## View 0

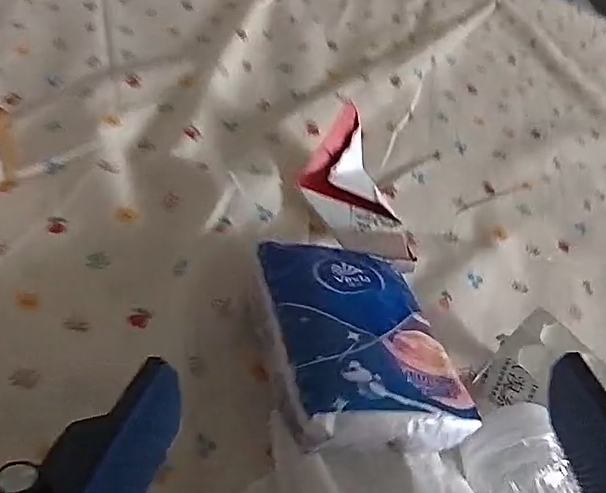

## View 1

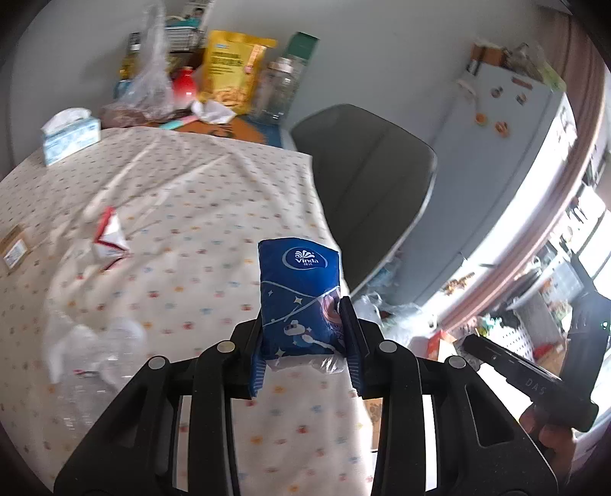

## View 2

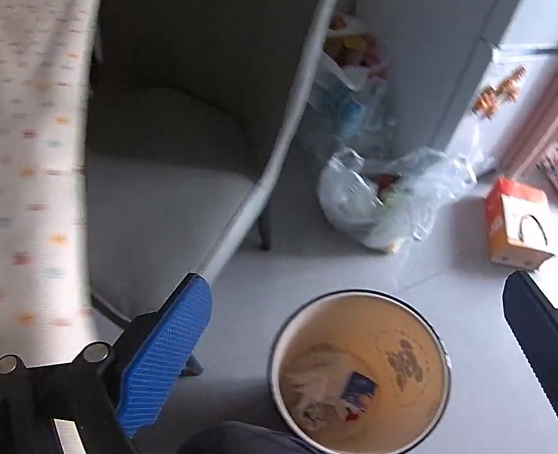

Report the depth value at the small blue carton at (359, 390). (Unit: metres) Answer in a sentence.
The small blue carton at (359, 390) is at a depth of 0.633 m.
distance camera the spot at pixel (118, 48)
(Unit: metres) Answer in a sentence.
Seen from the camera, the spot at pixel (118, 48) lies at a depth of 0.609 m.
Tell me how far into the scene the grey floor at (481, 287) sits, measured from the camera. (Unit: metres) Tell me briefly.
The grey floor at (481, 287) sits 0.962 m from the camera.
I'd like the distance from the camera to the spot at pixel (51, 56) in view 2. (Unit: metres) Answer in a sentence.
The camera is separated from the spot at pixel (51, 56) in view 2 by 0.245 m.
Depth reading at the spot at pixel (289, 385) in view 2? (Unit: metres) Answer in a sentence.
The camera is separated from the spot at pixel (289, 385) in view 2 by 0.632 m.
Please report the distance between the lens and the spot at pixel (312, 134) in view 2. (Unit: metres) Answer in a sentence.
The spot at pixel (312, 134) in view 2 has a depth from the camera of 1.061 m.
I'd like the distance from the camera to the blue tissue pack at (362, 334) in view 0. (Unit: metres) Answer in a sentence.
From the lens, the blue tissue pack at (362, 334) in view 0 is about 0.153 m away.
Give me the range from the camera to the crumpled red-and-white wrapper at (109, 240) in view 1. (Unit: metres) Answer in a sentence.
The crumpled red-and-white wrapper at (109, 240) in view 1 has a depth from the camera of 0.184 m.
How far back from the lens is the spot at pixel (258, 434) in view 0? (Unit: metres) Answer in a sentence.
Measured from the camera, the spot at pixel (258, 434) in view 0 is 0.161 m away.
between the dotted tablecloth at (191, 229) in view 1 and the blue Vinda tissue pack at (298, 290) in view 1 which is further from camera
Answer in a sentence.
Of the pair the dotted tablecloth at (191, 229) in view 1 and the blue Vinda tissue pack at (298, 290) in view 1, the one farther out is the dotted tablecloth.
